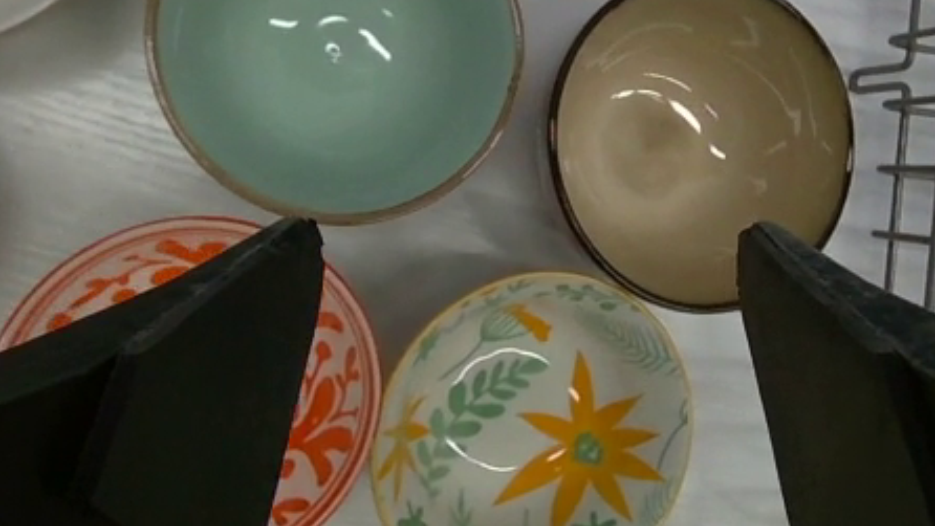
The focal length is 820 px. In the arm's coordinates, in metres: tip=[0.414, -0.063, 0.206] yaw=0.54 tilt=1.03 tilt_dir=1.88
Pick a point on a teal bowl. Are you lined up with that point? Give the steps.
Teal bowl: at (332, 36)
Where the gripper would land if it went straight down: (384, 232)
Gap right in the picture ≈ -0.023 m
Gap up in the picture ≈ 0.074 m
Picture right, in the arm's axes = (cos(yaw), sin(yaw)) = (cos(0.54), sin(0.54)) = (0.858, 0.514)
Picture up, in the arm's axes = (-sin(yaw), cos(yaw)) = (-0.514, 0.858)
Move = gap right * picture right + gap up * picture up = -0.023 * (0.858, 0.514) + 0.074 * (-0.514, 0.858) = (-0.058, 0.052) m
Goal = tip + move = (0.414, -0.063) + (-0.058, 0.052) = (0.356, -0.011) m
Length of the move = sqrt((-0.058)^2 + 0.052^2) = 0.078 m
Lined up (within 0.02 m)? 0.078 >= 0.02, so no
